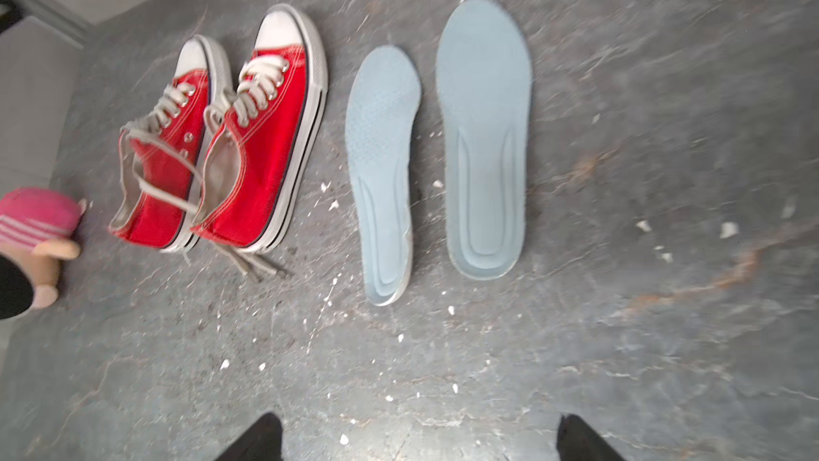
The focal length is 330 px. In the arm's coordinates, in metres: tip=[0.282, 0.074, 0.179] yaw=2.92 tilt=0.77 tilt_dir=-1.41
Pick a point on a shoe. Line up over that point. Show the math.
Shoe: pixel (165, 139)
Going straight down, the gripper lands at: (502, 367)
Error right in the image ≈ -0.367 m
Error up in the image ≈ 0.221 m
Image right, in the arm's axes = (cos(yaw), sin(yaw)) = (cos(2.92), sin(2.92)) = (-0.976, 0.220)
Image up, in the arm's axes = (-sin(yaw), cos(yaw)) = (-0.220, -0.976)
Move = error right × image right + error up × image up = -0.367 × (-0.976, 0.220) + 0.221 × (-0.220, -0.976) = (0.310, -0.296) m
Target = tip + move = (0.282, 0.074) + (0.310, -0.296) = (0.592, -0.222) m
Length of the move = √(0.310² + (-0.296)²) = 0.429 m
Lined up before the move (within 0.02 m)? 0.429 ≥ 0.02, so no
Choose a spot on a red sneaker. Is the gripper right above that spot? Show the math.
Red sneaker: pixel (268, 123)
Going straight down, the gripper lands at: (502, 367)
Error right in the image ≈ -0.207 m
Error up in the image ≈ 0.205 m
Image right, in the arm's axes = (cos(yaw), sin(yaw)) = (cos(2.92), sin(2.92)) = (-0.976, 0.220)
Image up, in the arm's axes = (-sin(yaw), cos(yaw)) = (-0.220, -0.976)
Move = error right × image right + error up × image up = -0.207 × (-0.976, 0.220) + 0.205 × (-0.220, -0.976) = (0.157, -0.246) m
Target = tip + move = (0.282, 0.074) + (0.157, -0.246) = (0.439, -0.172) m
Length of the move = √(0.157² + (-0.246)²) = 0.292 m
Lined up (within 0.02 m)? 0.292 ≥ 0.02, so no
